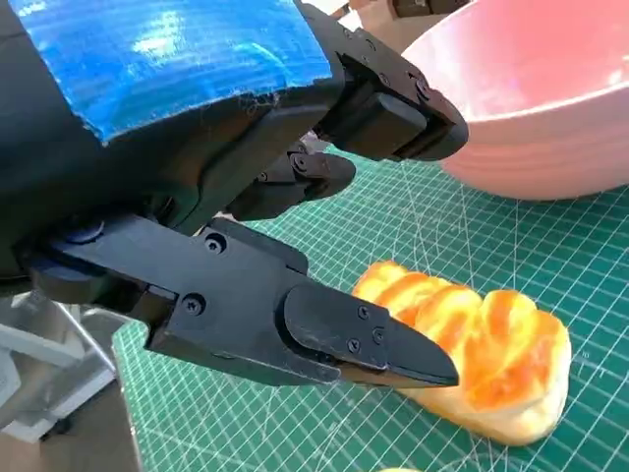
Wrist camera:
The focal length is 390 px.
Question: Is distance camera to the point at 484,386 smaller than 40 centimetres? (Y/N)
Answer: Y

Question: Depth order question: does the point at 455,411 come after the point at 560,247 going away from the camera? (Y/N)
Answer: N

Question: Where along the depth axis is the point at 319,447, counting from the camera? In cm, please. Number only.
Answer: 20.2

